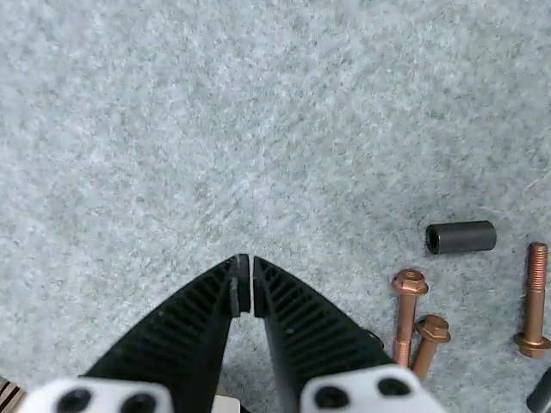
Give the 3D distance separating the sleeve at column 461, row 237 and the spot at pixel column 469, row 18. In centimetres, please. Just the number.

11.2

Farther one, the spot at pixel column 477, row 366 or the sleeve at column 461, row 237?

spot at pixel column 477, row 366

In terms of distance to the camera, which is greater: the spot at pixel column 159, row 281 or the spot at pixel column 260, row 70?

spot at pixel column 159, row 281

